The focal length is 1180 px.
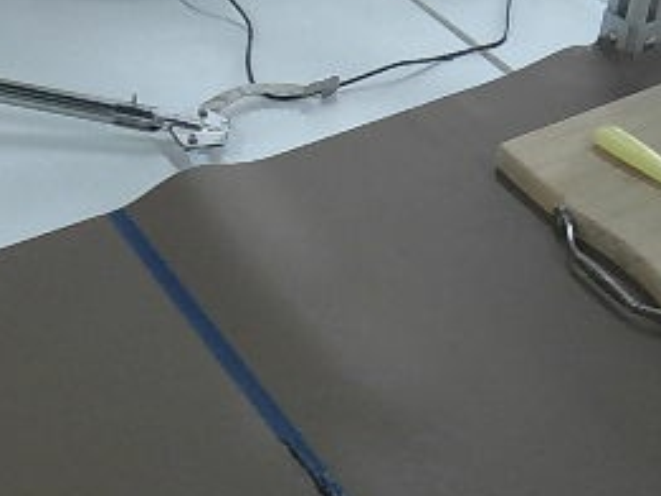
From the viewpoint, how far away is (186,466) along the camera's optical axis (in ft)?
1.761

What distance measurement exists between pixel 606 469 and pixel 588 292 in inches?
4.85

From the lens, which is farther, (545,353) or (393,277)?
(393,277)

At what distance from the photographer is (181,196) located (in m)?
0.687

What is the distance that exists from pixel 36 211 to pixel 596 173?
39.8 cm

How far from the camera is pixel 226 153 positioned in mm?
904

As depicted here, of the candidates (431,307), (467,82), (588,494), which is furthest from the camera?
(467,82)

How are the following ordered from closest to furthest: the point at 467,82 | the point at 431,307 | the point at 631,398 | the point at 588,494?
the point at 588,494, the point at 631,398, the point at 431,307, the point at 467,82

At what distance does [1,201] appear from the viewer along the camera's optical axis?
2.800ft

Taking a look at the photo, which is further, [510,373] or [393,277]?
[393,277]

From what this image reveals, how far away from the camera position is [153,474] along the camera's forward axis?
53.4 cm

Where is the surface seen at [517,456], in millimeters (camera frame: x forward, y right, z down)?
(544, 88, 98)

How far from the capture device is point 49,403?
1.855 ft

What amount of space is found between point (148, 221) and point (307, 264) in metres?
0.096

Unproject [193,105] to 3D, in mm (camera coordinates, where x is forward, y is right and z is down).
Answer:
(947, -107, -112)

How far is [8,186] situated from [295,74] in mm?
255

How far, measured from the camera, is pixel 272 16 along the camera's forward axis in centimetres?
105.6

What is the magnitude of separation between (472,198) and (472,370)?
14.0 cm

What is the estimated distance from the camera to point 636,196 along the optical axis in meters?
0.668

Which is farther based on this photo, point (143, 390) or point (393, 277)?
point (393, 277)

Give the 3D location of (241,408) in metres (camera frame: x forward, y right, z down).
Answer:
(0.566, -0.043, 0.078)

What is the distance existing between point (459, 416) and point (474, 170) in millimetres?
200

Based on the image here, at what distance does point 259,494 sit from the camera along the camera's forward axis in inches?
20.70
